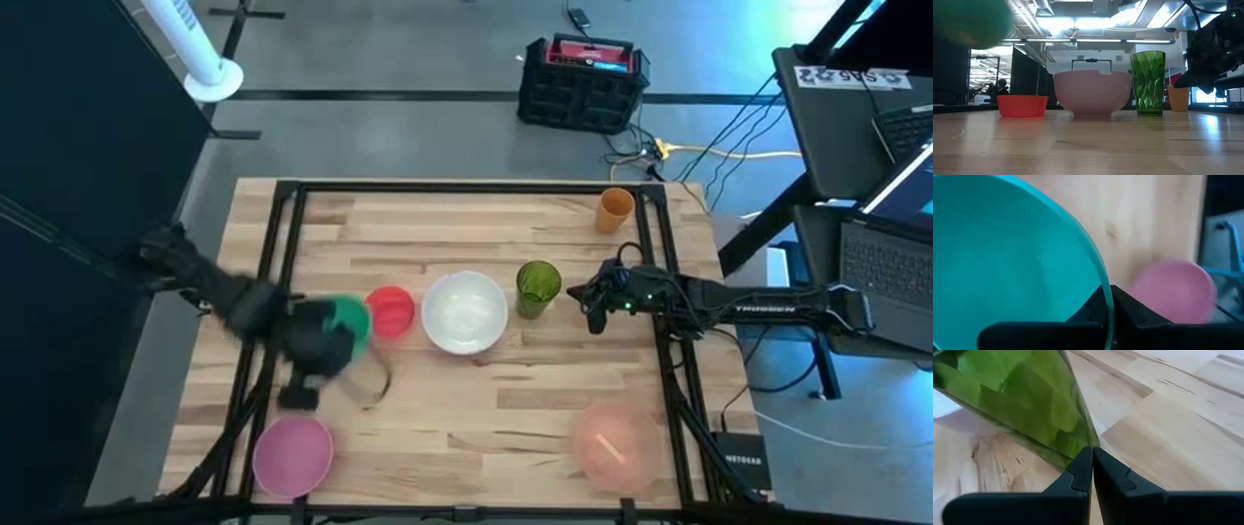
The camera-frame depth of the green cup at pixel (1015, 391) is 4.0 inches.
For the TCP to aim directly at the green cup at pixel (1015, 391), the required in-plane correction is 1.7 inches to the left and 1.5 inches up.
